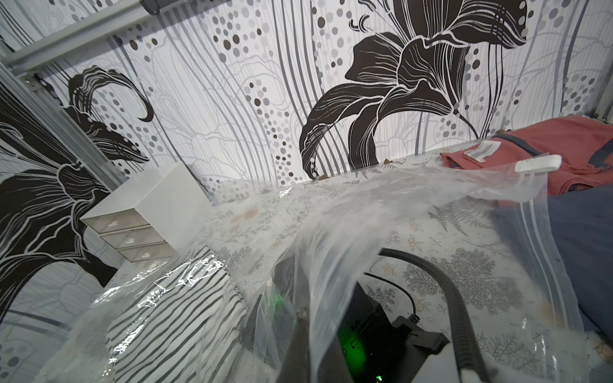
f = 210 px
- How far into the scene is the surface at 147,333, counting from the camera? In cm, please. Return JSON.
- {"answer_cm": 37.7}
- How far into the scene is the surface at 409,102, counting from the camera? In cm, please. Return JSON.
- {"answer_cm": 49.7}
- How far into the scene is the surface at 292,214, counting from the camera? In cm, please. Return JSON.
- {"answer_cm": 49.7}
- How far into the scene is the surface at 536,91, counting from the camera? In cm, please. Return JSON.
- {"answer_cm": 47.5}
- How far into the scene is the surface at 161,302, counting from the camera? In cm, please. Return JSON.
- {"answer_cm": 41.8}
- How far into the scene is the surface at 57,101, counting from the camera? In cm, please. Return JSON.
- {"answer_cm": 50.9}
